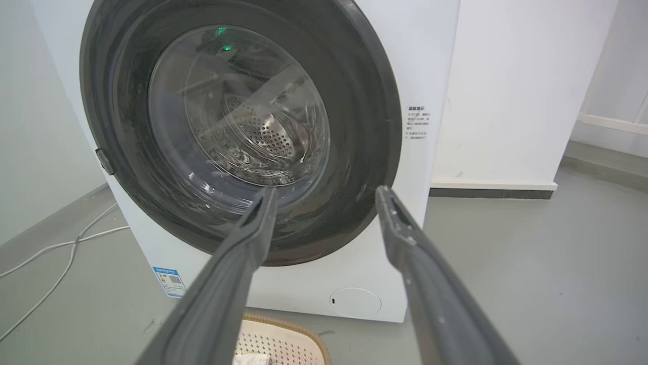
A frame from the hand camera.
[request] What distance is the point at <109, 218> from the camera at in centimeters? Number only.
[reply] 108.5
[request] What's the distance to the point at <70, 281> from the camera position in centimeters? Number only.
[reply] 77.8
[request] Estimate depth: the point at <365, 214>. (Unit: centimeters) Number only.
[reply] 39.0
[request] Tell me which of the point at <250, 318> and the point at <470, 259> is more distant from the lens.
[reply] point at <470, 259>
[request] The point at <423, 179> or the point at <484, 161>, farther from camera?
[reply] point at <484, 161>
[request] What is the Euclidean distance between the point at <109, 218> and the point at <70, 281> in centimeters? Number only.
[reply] 36.7
